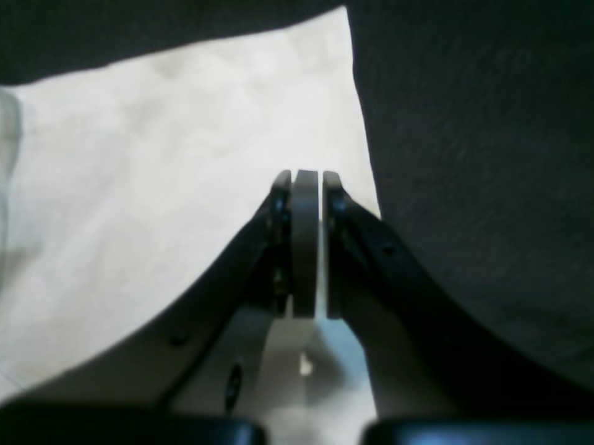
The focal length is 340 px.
distance from camera to the sleeve cloth @ column 165, row 154? Answer in a sentence. Its depth is about 13.3 cm.
How far away from the viewer does pixel column 167, row 266 sit? Tell me briefly. Estimated at 13.6 cm.
I want to know how far pixel column 252, row 228 is from the camera. Answer in a sentence. Its depth is about 9.1 cm.
